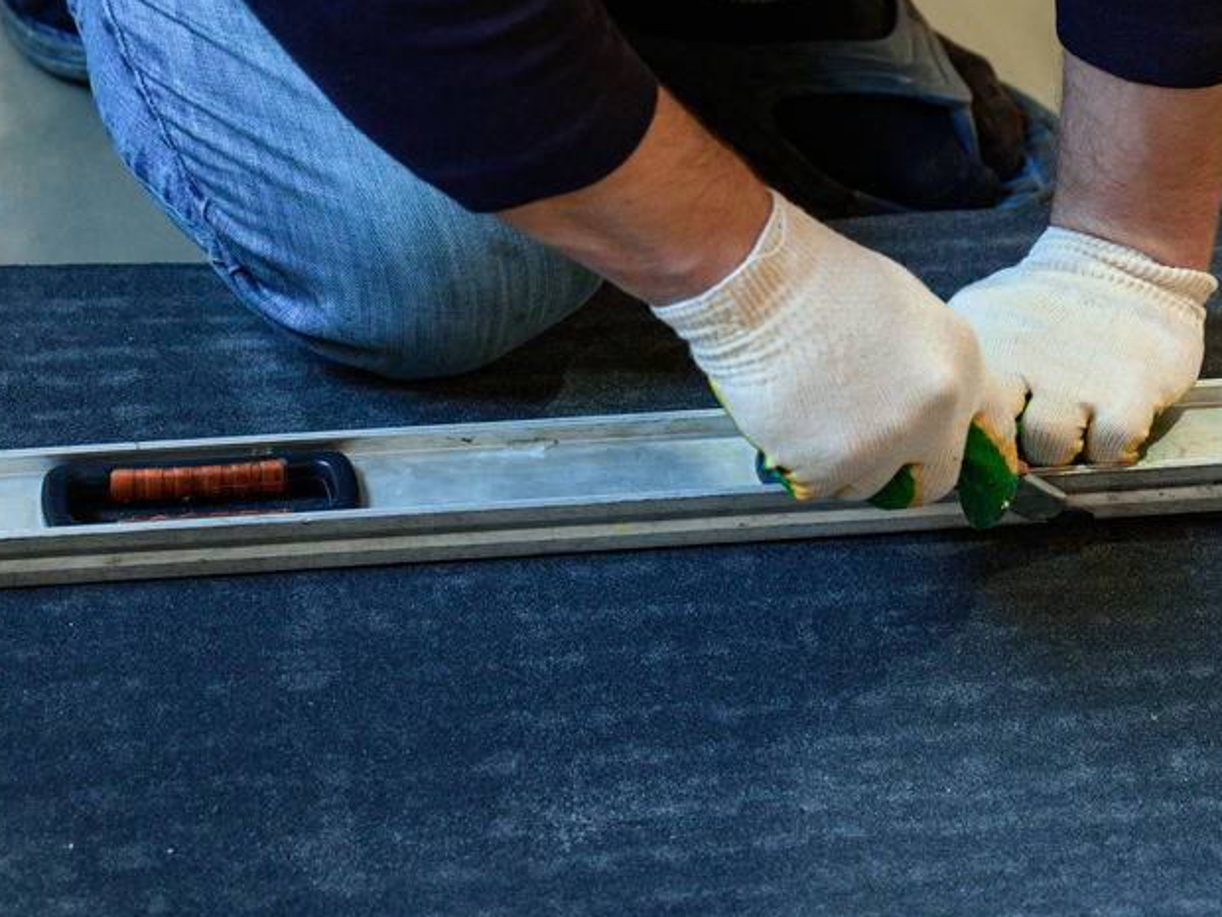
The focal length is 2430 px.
Input: For the log: distance between the dark shoe at pixel [828, 87] and the white work glove at pixel [850, 373] in centimeters?
Output: Close to 34.8 centimeters.
